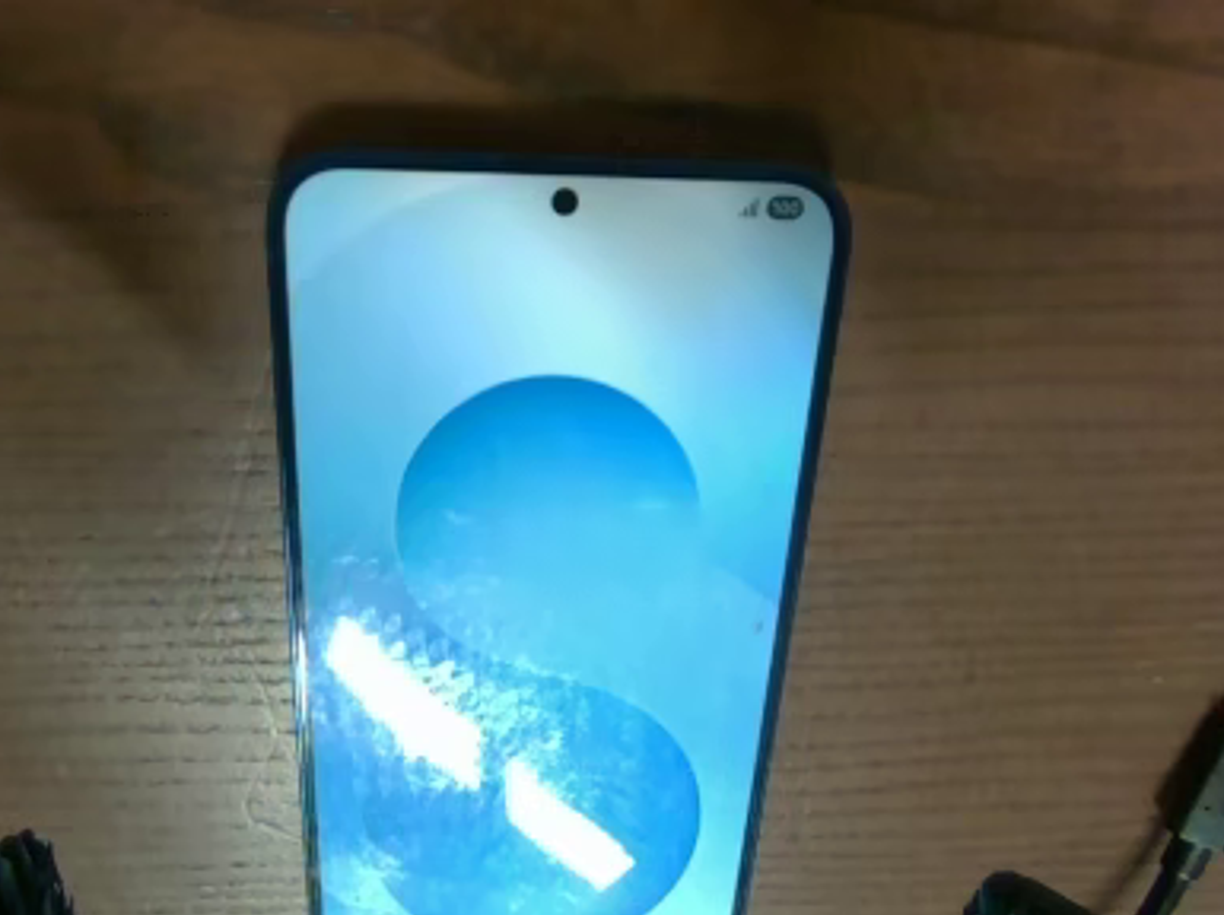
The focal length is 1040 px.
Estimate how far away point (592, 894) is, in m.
0.178
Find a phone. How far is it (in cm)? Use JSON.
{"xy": [557, 319], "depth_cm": 13.6}
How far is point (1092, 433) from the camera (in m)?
0.158
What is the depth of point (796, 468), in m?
0.146
